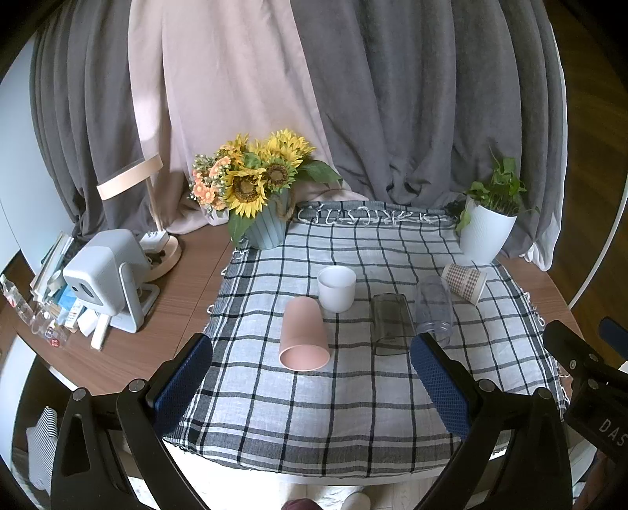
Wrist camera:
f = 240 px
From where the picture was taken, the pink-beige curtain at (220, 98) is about 43.8 centimeters away.
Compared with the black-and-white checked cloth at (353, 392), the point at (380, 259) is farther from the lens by 22.1 centimeters.
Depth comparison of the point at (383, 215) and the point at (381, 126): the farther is the point at (383, 215).
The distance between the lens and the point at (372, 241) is 59.4 centimeters.
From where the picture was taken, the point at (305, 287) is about 48.9 centimeters away.
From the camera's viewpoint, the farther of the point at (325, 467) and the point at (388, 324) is the point at (388, 324).
